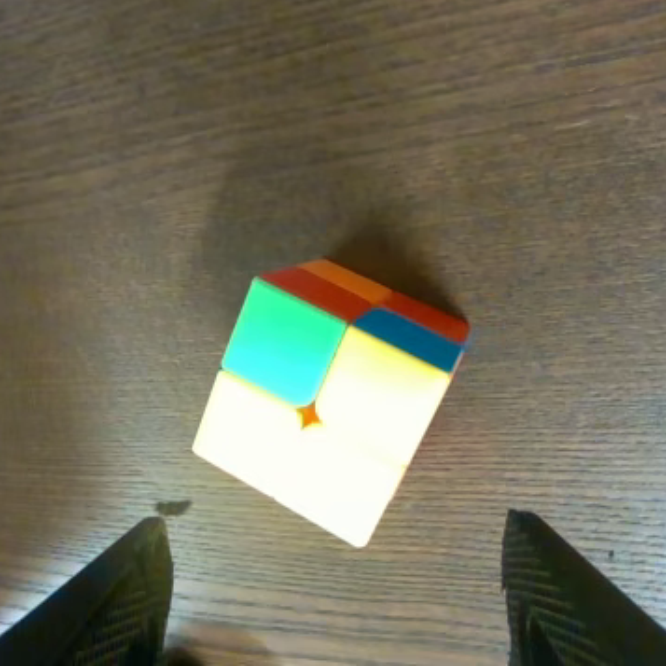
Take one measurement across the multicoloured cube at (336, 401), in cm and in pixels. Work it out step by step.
Physical size ~ 4.9 cm
Edge pixels: (225, 352), (420, 438)
Size in pixels = sqrt((420 - 225)**2 + (438 - 352)**2) = 213 px
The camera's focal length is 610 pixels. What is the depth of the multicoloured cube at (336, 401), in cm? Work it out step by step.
Distance from the camera = focal length * physical size / size in pixels = 610 * 4.9 / 213 = 14.0 cm
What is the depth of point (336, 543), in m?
0.202
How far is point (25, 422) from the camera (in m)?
0.238
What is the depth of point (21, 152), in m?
0.214
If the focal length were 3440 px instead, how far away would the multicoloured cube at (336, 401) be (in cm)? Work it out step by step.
Distance from the camera = focal length * physical size / size in pixels = 3440 * 4.9 / 213 = 79.1 cm
